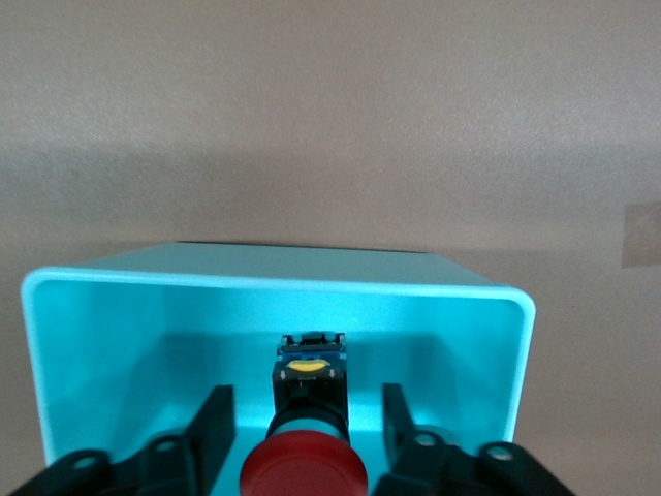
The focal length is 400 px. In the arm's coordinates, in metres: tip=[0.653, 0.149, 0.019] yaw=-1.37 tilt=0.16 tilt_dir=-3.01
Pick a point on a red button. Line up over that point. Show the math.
Red button: pixel (296, 462)
Spot straight below the gripper: (313, 365)
Gap right in the picture ~ 0.000 m
Gap up in the picture ~ 0.015 m (measured parallel to the ground, though from here the point appears below the landing spot)
Picture right, in the arm's axes = (cos(yaw), sin(yaw)) = (cos(-1.37), sin(-1.37)) = (0.199, -0.980)
Picture up, in the arm's axes = (-sin(yaw), cos(yaw)) = (0.980, 0.199)
Move = gap right * picture right + gap up * picture up = 0.000 * (0.199, -0.980) + 0.015 * (0.980, 0.199) = (0.015, 0.003) m
New position = tip + move = (0.653, 0.149) + (0.015, 0.003) = (0.668, 0.152) m
Distance to move = sqrt(0.015**2 + 0.003**2) = 0.015 m
Lined up before moving (within 0.02 m)? 0.015 < 0.02, so yes
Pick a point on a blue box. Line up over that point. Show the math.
Blue box: pixel (136, 331)
Spot straight below the gripper: (313, 365)
Gap right in the picture ~ -0.073 m
Gap up in the picture ~ 0.029 m
Picture right, in the arm's axes = (cos(yaw), sin(yaw)) = (cos(-1.37), sin(-1.37)) = (0.199, -0.980)
Picture up, in the arm's axes = (-sin(yaw), cos(yaw)) = (0.980, 0.199)
Move = gap right * picture right + gap up * picture up = -0.073 * (0.199, -0.980) + 0.029 * (0.980, 0.199) = (0.014, 0.077) m
New position = tip + move = (0.653, 0.149) + (0.014, 0.077) = (0.667, 0.226) m
Distance to move = sqrt(0.014**2 + 0.077**2) = 0.078 m
Lined up before moving (within 0.02 m)? 0.078 >= 0.02, so no
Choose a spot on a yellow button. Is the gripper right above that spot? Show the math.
Yellow button: pixel (302, 366)
Spot straight below the gripper: (313, 365)
Gap right in the picture ~ -0.002 m
Gap up in the picture ~ 0.021 m
Picture right, in the arm's axes = (cos(yaw), sin(yaw)) = (cos(-1.37), sin(-1.37)) = (0.199, -0.980)
Picture up, in the arm's axes = (-sin(yaw), cos(yaw)) = (0.980, 0.199)
Move = gap right * picture right + gap up * picture up = -0.002 * (0.199, -0.980) + 0.021 * (0.980, 0.199) = (0.020, 0.006) m
New position = tip + move = (0.653, 0.149) + (0.020, 0.006) = (0.673, 0.155) m
Distance to move = sqrt(0.020**2 + 0.006**2) = 0.021 m
Lined up (within 0.02 m)? 0.021 >= 0.02, so no
